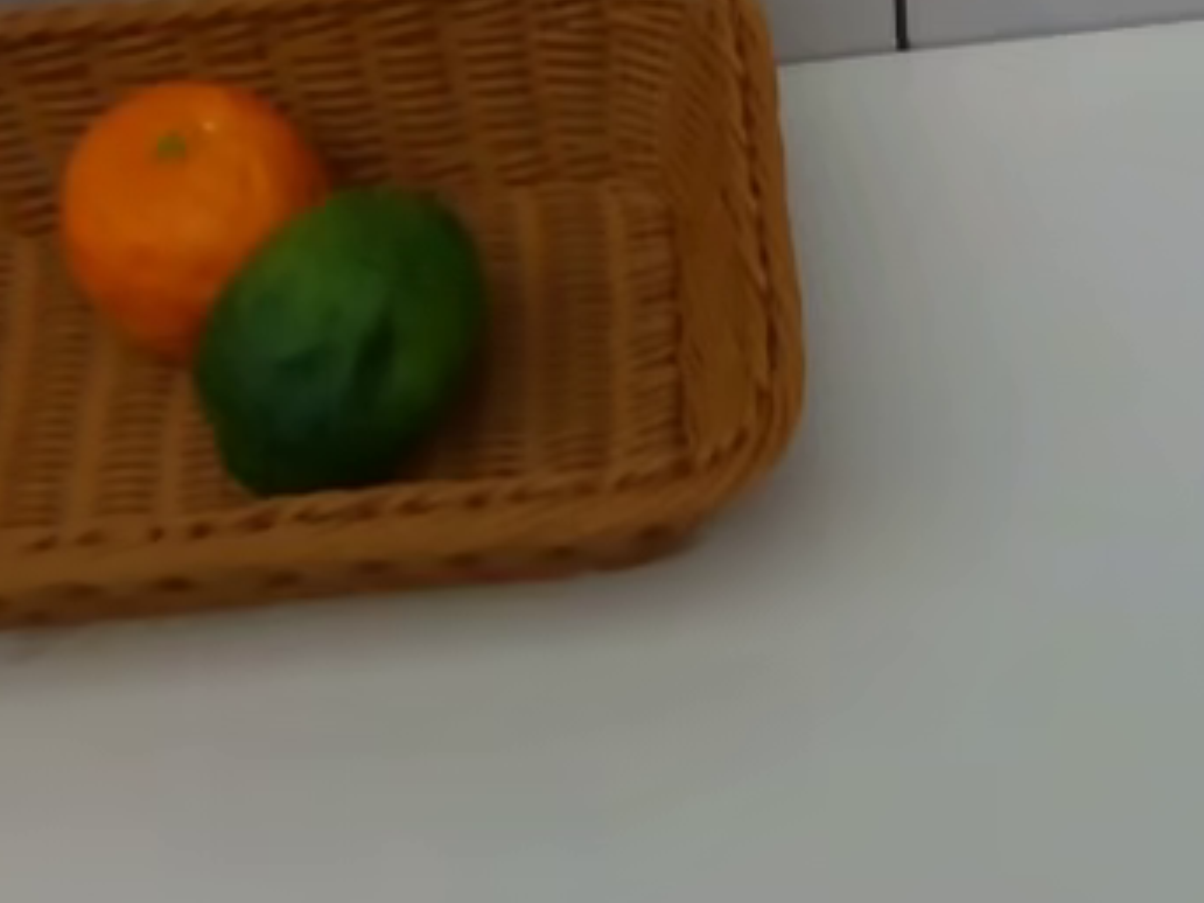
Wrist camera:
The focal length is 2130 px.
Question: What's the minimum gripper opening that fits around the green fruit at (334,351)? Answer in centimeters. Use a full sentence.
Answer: For the green fruit at (334,351), the width is 6.0 centimeters.

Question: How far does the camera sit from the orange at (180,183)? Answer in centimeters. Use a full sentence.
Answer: The orange at (180,183) is at a depth of 57.1 centimeters.

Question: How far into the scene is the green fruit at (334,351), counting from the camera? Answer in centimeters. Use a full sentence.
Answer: Along the camera's viewing axis, the green fruit at (334,351) is 53.0 centimeters out.

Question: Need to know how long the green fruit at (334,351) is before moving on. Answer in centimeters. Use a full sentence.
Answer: Taking its longest dimension, the green fruit at (334,351) measures about 8.7 centimeters.

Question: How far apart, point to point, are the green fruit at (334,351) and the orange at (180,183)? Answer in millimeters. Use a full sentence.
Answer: The Euclidean distance from the green fruit at (334,351) to the orange at (180,183) measures 83 millimeters.

